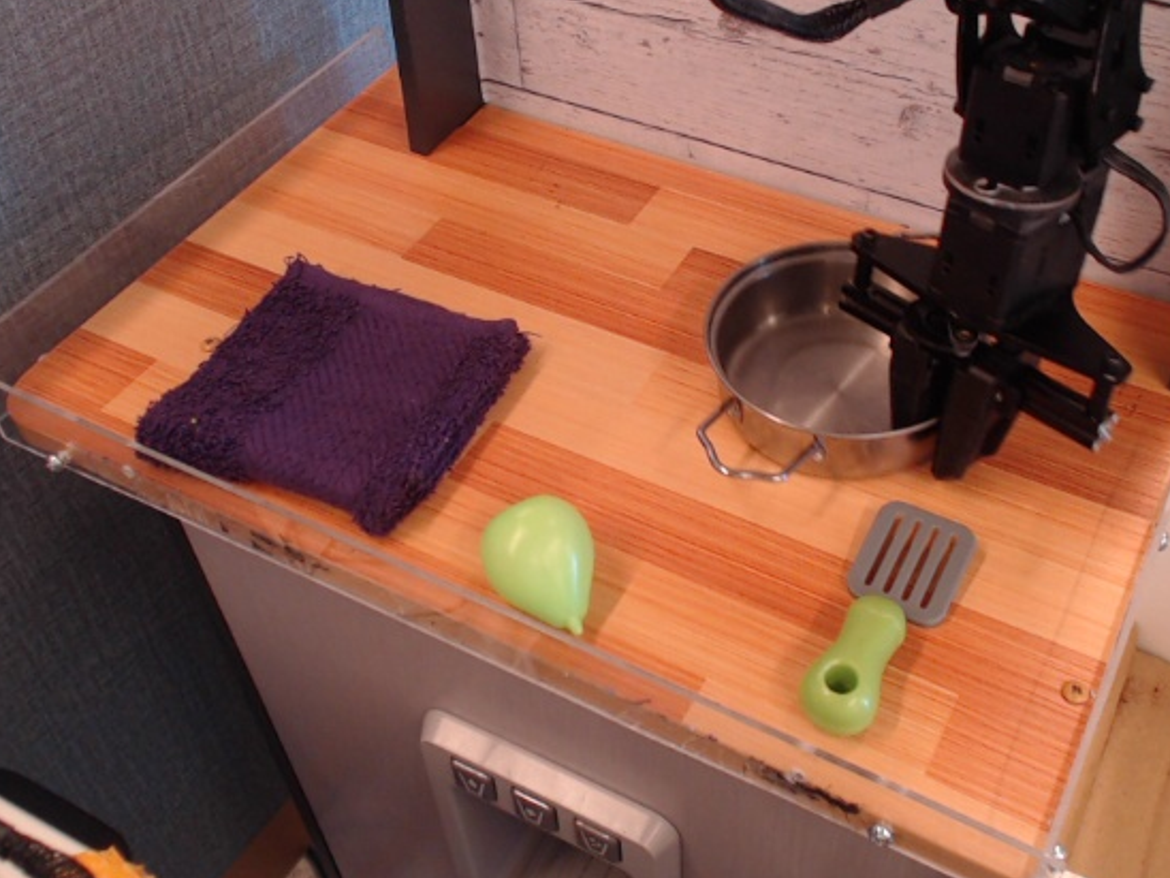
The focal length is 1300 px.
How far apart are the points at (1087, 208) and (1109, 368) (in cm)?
5.3
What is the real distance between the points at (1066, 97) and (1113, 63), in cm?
1.5
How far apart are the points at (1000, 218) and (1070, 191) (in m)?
0.021
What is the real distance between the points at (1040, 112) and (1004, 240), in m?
0.041
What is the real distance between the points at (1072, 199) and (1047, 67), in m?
0.040
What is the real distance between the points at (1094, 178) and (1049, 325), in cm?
4.7
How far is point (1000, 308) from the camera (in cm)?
39.5
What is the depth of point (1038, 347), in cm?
39.3
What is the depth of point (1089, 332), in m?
0.400
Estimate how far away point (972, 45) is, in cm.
37.3
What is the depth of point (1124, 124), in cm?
37.9
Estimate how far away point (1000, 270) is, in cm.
38.9
